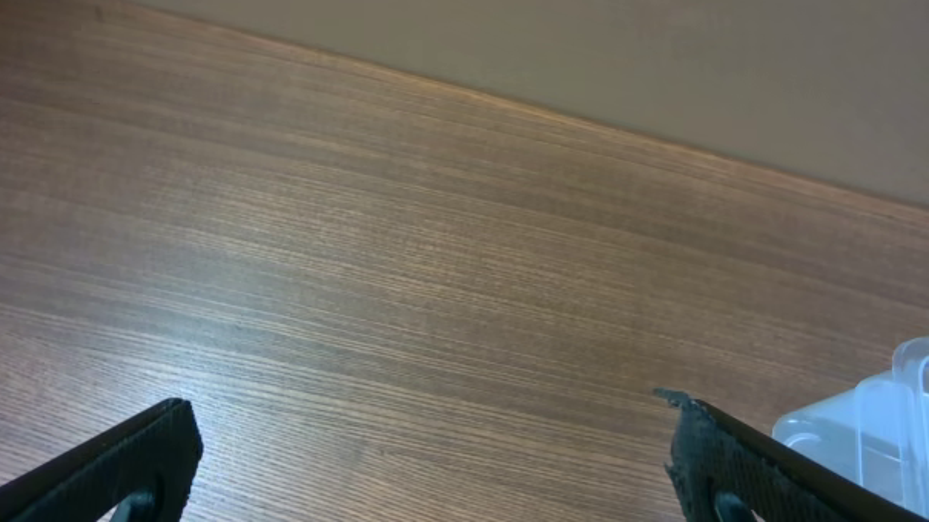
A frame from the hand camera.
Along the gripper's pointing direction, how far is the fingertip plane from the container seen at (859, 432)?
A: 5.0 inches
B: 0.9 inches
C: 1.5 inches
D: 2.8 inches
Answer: A
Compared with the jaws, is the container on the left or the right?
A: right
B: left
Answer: A
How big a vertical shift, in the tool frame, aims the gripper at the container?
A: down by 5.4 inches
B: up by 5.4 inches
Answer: A
